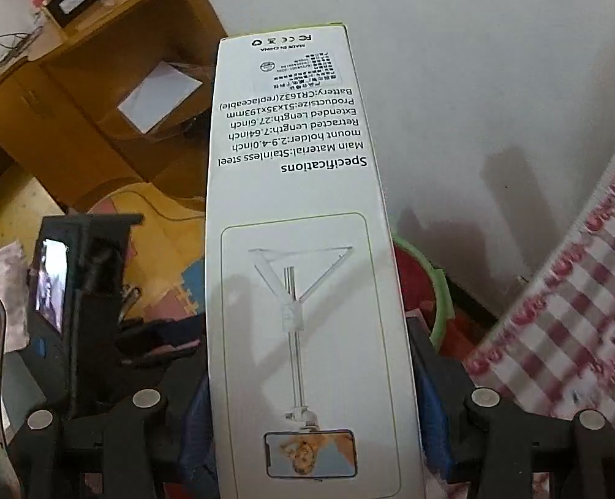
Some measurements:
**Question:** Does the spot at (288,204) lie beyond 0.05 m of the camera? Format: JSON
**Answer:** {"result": true}

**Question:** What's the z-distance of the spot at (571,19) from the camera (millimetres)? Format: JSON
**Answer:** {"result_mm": 194}

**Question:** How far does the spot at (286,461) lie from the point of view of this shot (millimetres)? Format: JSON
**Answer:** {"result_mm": 82}

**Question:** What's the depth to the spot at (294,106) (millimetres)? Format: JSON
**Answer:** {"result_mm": 121}

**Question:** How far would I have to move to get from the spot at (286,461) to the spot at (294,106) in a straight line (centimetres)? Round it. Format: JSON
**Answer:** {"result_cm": 11}

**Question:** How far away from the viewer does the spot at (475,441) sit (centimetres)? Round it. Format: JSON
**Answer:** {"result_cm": 7}

